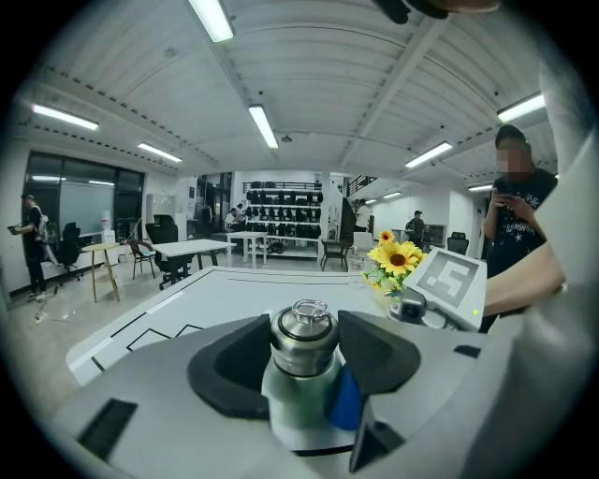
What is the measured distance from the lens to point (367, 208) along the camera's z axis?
4.234 metres

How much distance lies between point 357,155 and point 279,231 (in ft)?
9.288

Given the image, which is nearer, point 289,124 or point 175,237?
point 175,237

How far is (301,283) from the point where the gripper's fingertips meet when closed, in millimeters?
376

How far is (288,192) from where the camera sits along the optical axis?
11.292 ft

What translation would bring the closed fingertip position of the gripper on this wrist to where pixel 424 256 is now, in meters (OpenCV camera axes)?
(0.293, -0.019, 0.171)

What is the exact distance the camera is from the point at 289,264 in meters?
3.393

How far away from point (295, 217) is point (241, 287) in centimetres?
327.9

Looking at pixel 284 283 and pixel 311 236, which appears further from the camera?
pixel 311 236

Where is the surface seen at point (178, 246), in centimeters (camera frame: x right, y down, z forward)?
(-123.5, 3.9, 114.3)

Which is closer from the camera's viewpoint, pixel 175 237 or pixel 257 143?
pixel 175 237

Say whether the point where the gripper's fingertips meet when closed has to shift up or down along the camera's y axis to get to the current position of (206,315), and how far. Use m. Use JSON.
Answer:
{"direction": "down", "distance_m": 0.107}

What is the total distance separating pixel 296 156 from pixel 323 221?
1962 mm

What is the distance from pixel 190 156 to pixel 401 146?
200.92 inches

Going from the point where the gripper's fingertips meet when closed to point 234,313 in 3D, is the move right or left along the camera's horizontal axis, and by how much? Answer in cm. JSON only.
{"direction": "left", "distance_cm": 16.1}

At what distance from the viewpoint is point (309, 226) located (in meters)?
3.623

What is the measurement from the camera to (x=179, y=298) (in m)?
0.288

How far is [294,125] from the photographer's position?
2.215 meters

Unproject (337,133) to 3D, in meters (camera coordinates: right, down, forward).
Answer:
(0.707, -2.185, 2.349)

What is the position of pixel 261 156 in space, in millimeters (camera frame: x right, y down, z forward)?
(-1127, -2411, 3503)

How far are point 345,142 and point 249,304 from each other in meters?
3.548

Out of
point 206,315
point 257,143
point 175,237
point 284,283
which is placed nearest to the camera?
point 206,315

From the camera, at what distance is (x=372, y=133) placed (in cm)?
216.3

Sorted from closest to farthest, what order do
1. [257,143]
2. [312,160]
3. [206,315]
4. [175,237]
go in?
[206,315] → [175,237] → [257,143] → [312,160]

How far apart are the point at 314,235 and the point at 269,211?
4.392 feet

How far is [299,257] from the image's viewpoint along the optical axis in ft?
13.182

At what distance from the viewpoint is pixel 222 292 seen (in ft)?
1.200
